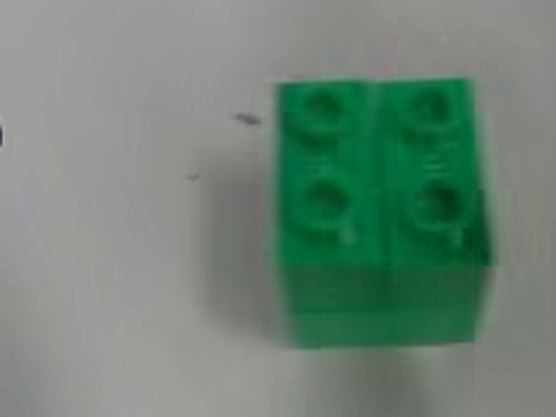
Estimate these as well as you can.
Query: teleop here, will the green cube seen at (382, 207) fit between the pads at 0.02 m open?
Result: no
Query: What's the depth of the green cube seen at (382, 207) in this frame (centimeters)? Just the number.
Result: 14
